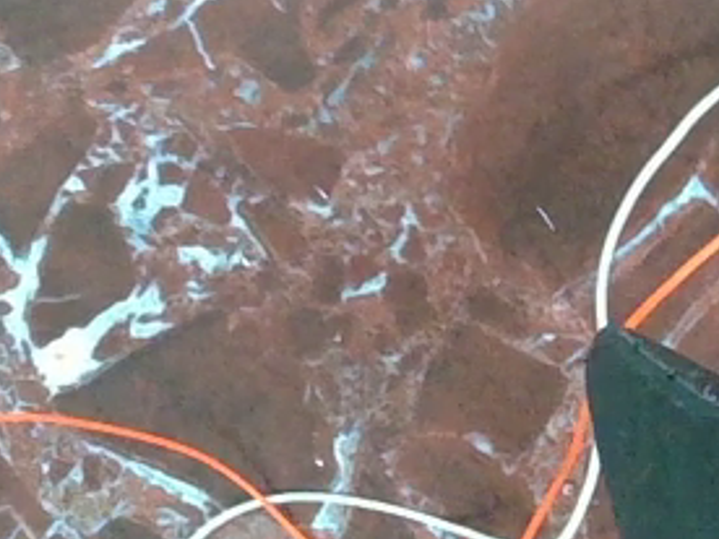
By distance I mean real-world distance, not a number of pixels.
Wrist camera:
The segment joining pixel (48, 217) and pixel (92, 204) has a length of 2 cm.
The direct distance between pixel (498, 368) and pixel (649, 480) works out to 15 cm.
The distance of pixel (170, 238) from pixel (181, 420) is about 6 cm.
